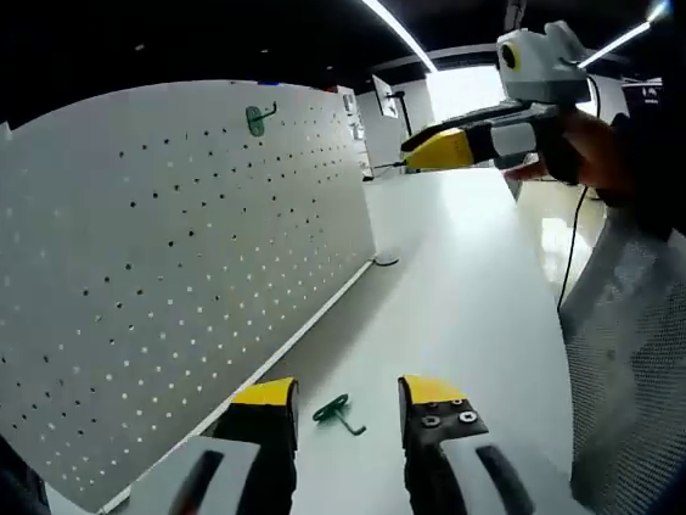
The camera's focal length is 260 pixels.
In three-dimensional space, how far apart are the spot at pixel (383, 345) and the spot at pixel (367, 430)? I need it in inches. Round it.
My estimate is 5 inches.
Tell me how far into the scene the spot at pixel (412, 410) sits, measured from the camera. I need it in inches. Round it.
Roughly 3 inches.
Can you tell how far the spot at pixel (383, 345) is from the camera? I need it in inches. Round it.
13 inches.
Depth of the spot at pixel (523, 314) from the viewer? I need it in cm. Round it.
Approximately 29 centimeters.
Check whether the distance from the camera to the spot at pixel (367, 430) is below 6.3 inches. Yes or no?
no
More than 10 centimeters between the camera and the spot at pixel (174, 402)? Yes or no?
yes
